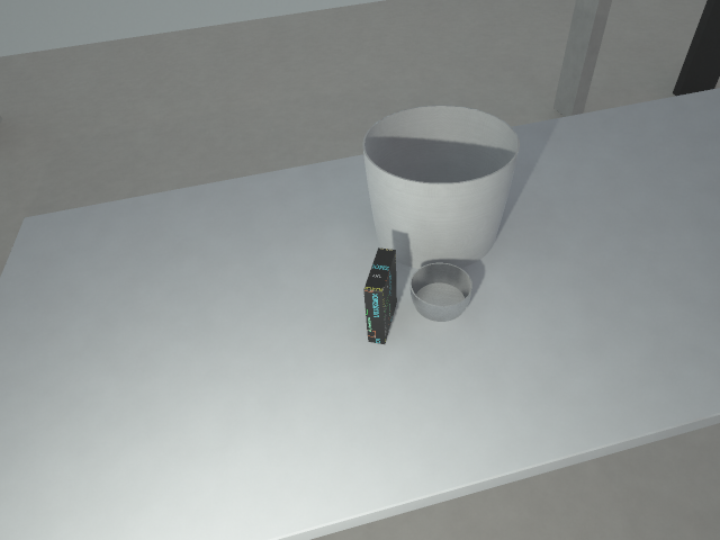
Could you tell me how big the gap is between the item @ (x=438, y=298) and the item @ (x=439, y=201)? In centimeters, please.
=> 1.9
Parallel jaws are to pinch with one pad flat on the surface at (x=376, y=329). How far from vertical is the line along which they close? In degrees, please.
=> 90
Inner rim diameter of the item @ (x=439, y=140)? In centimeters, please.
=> 23.7
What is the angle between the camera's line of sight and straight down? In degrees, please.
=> 46
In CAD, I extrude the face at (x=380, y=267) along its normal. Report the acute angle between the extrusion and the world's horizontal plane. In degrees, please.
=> 90
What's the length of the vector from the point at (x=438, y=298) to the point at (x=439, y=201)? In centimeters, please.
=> 15.7
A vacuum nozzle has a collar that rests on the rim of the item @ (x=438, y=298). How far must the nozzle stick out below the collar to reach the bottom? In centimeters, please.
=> 3.8
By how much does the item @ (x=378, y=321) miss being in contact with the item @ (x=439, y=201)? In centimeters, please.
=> 7.3
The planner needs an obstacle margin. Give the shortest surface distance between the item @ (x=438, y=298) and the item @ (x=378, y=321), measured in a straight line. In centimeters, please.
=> 2.0
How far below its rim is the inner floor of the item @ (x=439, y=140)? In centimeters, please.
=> 18.0
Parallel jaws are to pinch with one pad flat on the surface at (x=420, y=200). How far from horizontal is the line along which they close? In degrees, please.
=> 3
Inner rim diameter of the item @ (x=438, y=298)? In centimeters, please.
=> 8.9
